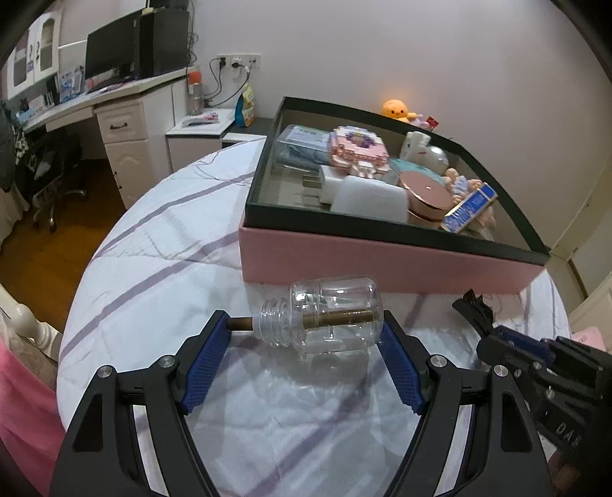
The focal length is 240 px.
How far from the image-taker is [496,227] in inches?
8.27

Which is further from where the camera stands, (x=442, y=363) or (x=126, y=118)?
(x=126, y=118)

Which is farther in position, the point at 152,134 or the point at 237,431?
the point at 152,134

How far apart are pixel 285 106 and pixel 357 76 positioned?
107.2 centimetres

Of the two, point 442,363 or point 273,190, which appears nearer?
point 442,363

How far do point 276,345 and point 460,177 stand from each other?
254 mm

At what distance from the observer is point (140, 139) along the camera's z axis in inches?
29.75

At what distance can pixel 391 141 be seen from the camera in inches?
11.17

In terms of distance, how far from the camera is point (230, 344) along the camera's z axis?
0.368 ft

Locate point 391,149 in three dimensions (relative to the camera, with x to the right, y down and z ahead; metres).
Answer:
(0.128, -0.143, 0.291)

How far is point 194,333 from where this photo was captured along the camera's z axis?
111 millimetres

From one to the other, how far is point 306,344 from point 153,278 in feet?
0.337

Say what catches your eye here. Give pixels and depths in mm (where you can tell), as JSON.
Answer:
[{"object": "clear plastic bottle", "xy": [329, 314]}, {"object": "white striped bedspread", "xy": [161, 245], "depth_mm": 145}, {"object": "pink box", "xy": [383, 264], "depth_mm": 127}, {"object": "white block", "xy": [367, 199], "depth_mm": 128}, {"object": "desk", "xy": [115, 115]}]

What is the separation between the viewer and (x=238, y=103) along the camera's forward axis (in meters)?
0.958

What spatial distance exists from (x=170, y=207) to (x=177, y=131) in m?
1.016

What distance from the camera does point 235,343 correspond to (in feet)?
0.372

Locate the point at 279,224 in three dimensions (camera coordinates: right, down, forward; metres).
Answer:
(-0.010, -0.013, 0.109)

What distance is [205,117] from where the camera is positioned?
0.975 metres
